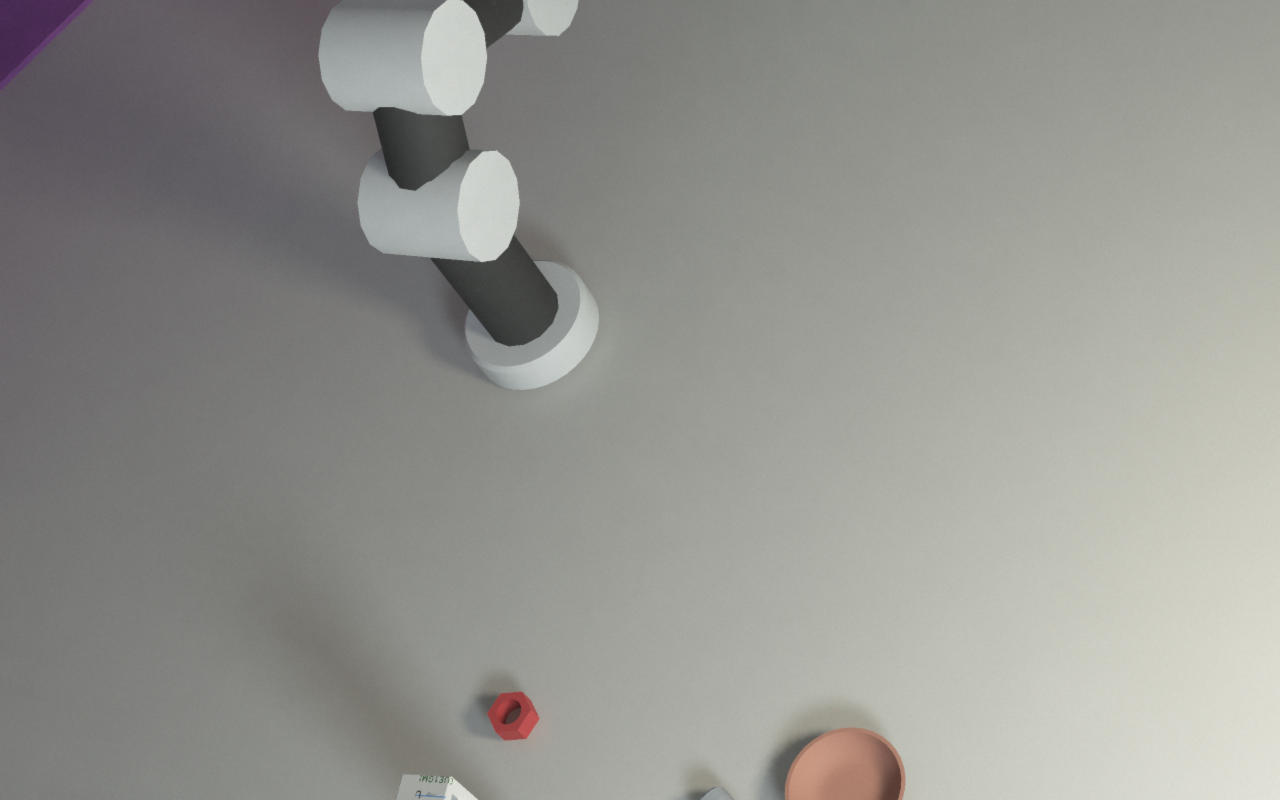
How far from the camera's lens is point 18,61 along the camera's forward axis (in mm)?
2357

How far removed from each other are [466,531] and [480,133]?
42.8cm

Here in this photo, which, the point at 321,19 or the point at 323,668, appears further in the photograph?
the point at 321,19

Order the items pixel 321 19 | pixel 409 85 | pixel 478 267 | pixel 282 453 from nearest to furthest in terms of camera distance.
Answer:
pixel 409 85, pixel 478 267, pixel 282 453, pixel 321 19

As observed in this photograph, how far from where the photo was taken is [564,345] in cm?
182.7

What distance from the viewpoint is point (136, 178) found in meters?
2.19

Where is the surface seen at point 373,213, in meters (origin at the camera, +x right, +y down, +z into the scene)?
(-0.208, -0.145, 1.717)

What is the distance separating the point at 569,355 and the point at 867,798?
1.588 feet

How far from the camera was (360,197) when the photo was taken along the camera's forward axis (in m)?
1.72

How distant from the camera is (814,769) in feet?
5.12

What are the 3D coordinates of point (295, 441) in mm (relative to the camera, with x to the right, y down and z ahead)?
(-302, 36, 1928)

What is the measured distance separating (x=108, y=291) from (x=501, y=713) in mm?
688

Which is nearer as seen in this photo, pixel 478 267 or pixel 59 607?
pixel 478 267

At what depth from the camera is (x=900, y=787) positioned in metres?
1.52

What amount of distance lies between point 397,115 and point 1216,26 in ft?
2.19

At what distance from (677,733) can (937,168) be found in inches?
20.63

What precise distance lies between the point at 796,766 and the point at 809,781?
0.049 feet

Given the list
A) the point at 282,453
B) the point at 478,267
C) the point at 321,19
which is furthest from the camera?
the point at 321,19

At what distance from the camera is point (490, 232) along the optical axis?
1718 mm

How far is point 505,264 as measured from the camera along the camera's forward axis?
69.66 inches

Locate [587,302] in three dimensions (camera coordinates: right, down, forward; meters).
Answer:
(-0.044, -0.082, 1.845)

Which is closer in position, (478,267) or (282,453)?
(478,267)

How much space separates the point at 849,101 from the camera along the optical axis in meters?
1.89
